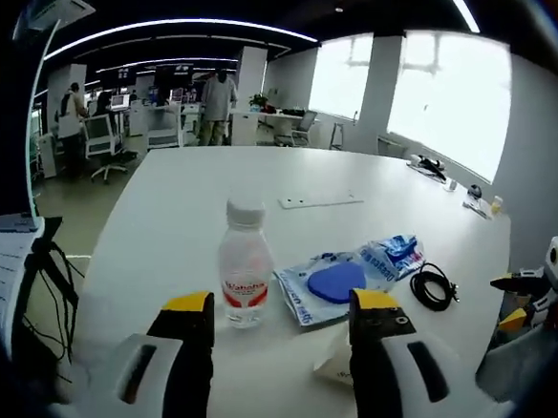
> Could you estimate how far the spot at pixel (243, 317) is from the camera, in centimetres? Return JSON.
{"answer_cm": 20.5}
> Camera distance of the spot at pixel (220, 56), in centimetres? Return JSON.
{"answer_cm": 451.2}
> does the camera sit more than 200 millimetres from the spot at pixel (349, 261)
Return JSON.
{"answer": true}
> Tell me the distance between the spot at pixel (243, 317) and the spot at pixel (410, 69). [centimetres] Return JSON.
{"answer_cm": 337.1}
